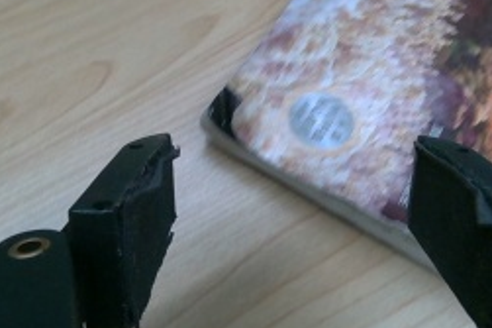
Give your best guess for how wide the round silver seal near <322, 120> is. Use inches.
About 0.9 in across.
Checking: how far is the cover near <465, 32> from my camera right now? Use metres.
Estimated at 0.176 m.
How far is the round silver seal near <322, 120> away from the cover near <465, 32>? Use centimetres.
Close to 7.7 cm.
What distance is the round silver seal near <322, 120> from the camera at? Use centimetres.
Its depth is about 15.4 cm.
